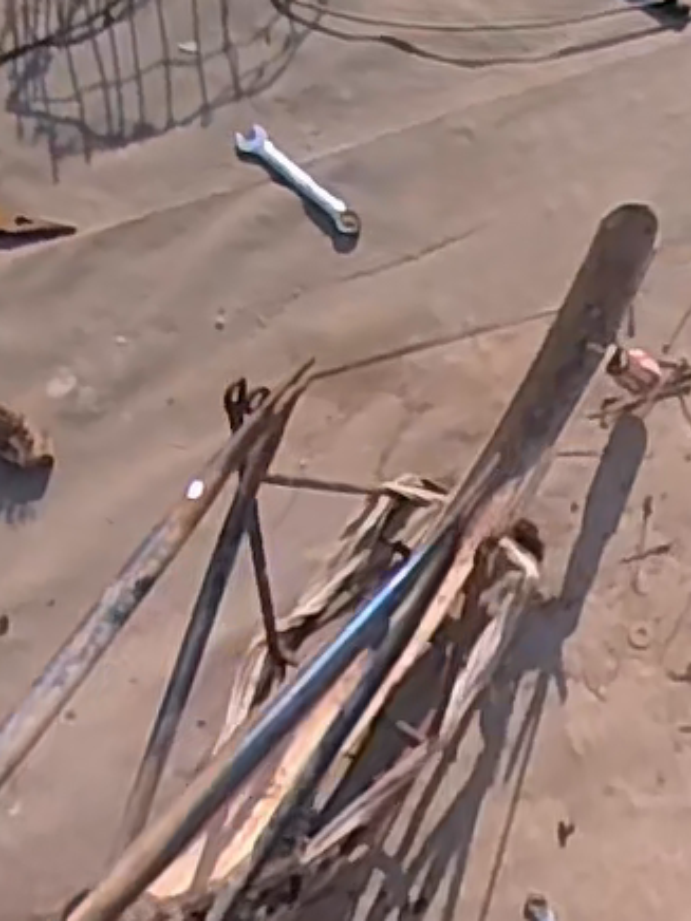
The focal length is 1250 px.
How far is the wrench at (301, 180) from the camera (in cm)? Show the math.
Edges: (241, 132), (354, 235)
Physical size parallel to the image plane ~ 14.0 cm
Size in the image = sqrt((354 - 241)**2 + (235 - 132)**2) = 153 px
Depth = focal length * physical size / size in the image = 1250 * 14.0 / 153 = 114.4 cm
